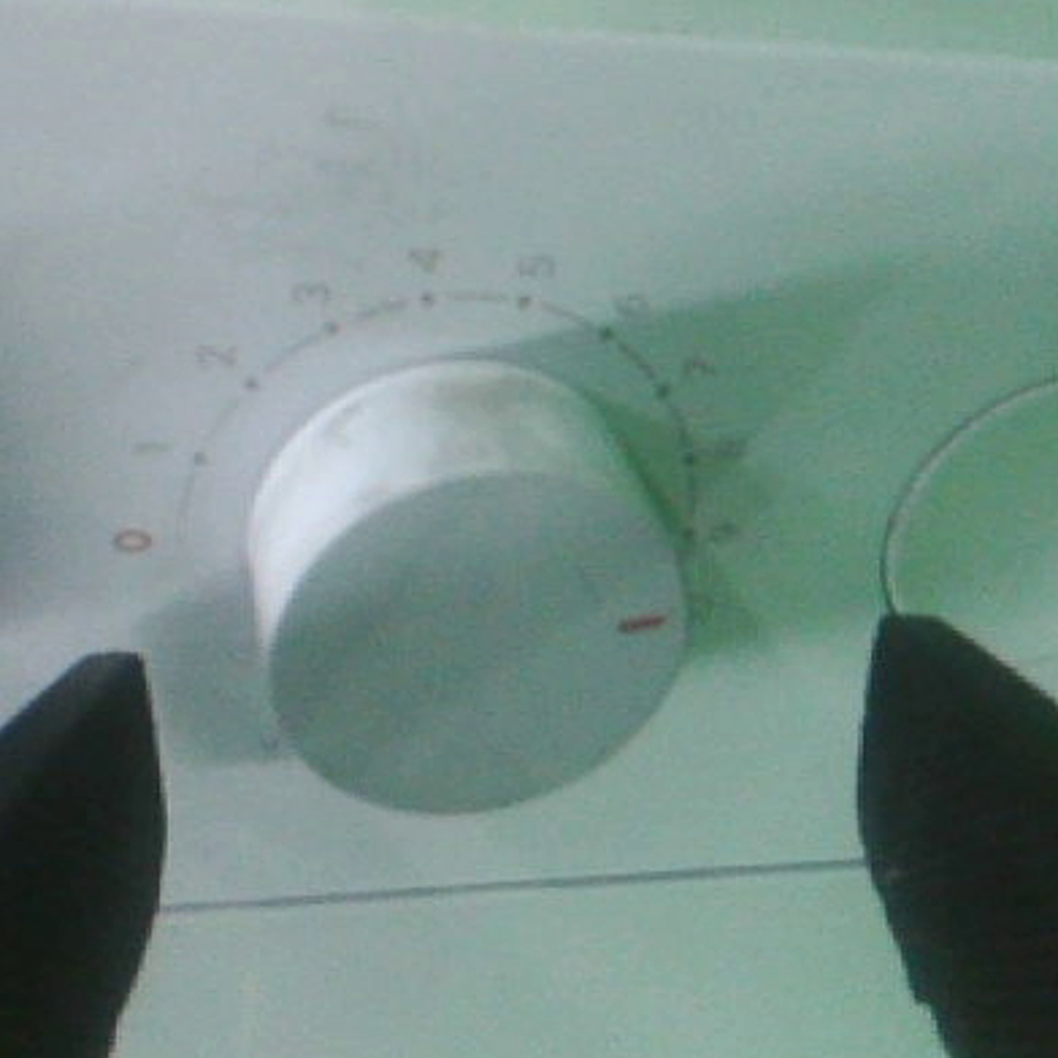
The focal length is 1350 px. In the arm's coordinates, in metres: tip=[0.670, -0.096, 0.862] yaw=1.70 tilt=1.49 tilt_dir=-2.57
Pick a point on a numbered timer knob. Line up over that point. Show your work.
Numbered timer knob: pixel (464, 577)
Where the gripper would land: (479, 733)
Error right in the picture ≈ 0.018 m
Error up in the picture ≈ 0.003 m
Picture right, in the arm's axes = (cos(yaw), sin(yaw)) = (cos(1.70), sin(1.70)) = (-0.129, 0.992)
Picture up, in the arm's axes = (-sin(yaw), cos(yaw)) = (-0.992, -0.129)
Move = error right × picture right + error up × picture up = 0.018 × (-0.129, 0.992) + 0.003 × (-0.992, -0.129) = (-0.005, 0.017) m
Target = tip + move = (0.670, -0.096) + (-0.005, 0.017) = (0.665, -0.079) m
Distance to move = √((-0.005)² + 0.017²) = 0.018 m
Already lined up (within 0.02 m)? 0.018 < 0.02, so yes
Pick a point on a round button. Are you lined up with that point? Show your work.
Round button: pixel (1043, 515)
Where the gripper would land: (479, 733)
Error right in the picture ≈ 0.013 m
Error up in the picture ≈ 0.023 m
Picture right, in the arm's axes = (cos(yaw), sin(yaw)) = (cos(1.70), sin(1.70)) = (-0.129, 0.992)
Picture up, in the arm's axes = (-sin(yaw), cos(yaw)) = (-0.992, -0.129)
Move = error right × picture right + error up × picture up = 0.013 × (-0.129, 0.992) + 0.023 × (-0.992, -0.129) = (-0.024, 0.010) m
Target = tip + move = (0.670, -0.096) + (-0.024, 0.010) = (0.646, -0.086) m
Distance to move = √((-0.024)² + 0.010²) = 0.026 m
Lined up (within 0.02 m)? 0.026 ≥ 0.02, so no
